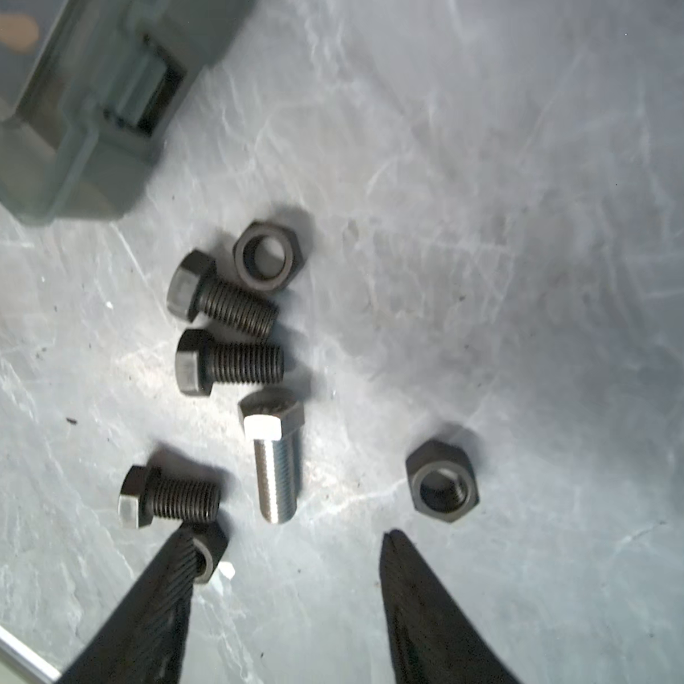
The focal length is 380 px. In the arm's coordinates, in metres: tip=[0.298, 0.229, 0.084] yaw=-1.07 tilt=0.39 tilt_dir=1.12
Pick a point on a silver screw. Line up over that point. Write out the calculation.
Silver screw: at (271, 409)
Going straight down, the gripper lands at: (322, 433)
Offset right in the picture ≈ -0.016 m
Offset up in the picture ≈ 0.016 m
Picture right, in the arm's axes = (cos(yaw), sin(yaw)) = (cos(-1.07), sin(-1.07)) = (0.480, -0.877)
Picture up, in the arm's axes = (-sin(yaw), cos(yaw)) = (0.877, 0.480)
Move = offset right × picture right + offset up × picture up = -0.016 × (0.480, -0.877) + 0.016 × (0.877, 0.480) = (0.006, 0.022) m
New position = tip + move = (0.298, 0.229) + (0.006, 0.022) = (0.304, 0.251) m
Distance to move = √(0.006² + 0.022²) = 0.023 m
Lined up to begin with (within 0.02 m)? 0.023 ≥ 0.02, so no
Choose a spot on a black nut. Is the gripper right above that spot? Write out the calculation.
Black nut: at (438, 466)
Going straight down, the gripper lands at: (322, 433)
Offset right in the picture ≈ 0.044 m
Offset up in the picture ≈ -0.003 m
Picture right, in the arm's axes = (cos(yaw), sin(yaw)) = (cos(-1.07), sin(-1.07)) = (0.480, -0.877)
Picture up, in the arm's axes = (-sin(yaw), cos(yaw)) = (0.877, 0.480)
Move = offset right × picture right + offset up × picture up = 0.044 × (0.480, -0.877) + (-0.003) × (0.877, 0.480) = (0.018, -0.040) m
New position = tip + move = (0.298, 0.229) + (0.018, -0.040) = (0.316, 0.189) m
Distance to move = √(0.018² + (-0.040)²) = 0.044 m
Lined up (within 0.02 m)? 0.044 ≥ 0.02, so no
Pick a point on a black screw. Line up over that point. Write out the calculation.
Black screw: at (206, 362)
Going straight down, the gripper lands at: (322, 433)
Offset right in the picture ≈ -0.043 m
Offset up in the picture ≈ 0.032 m
Picture right, in the arm's axes = (cos(yaw), sin(yaw)) = (cos(-1.07), sin(-1.07)) = (0.480, -0.877)
Picture up, in the arm's axes = (-sin(yaw), cos(yaw)) = (0.877, 0.480)
Move = offset right × picture right + offset up × picture up = -0.043 × (0.480, -0.877) + 0.032 × (0.877, 0.480) = (0.007, 0.053) m
New position = tip + move = (0.298, 0.229) + (0.007, 0.053) = (0.305, 0.282) m
Distance to move = √(0.007² + 0.053²) = 0.053 m
Lined up to begin with (within 0.02 m)? 0.053 ≥ 0.02, so no
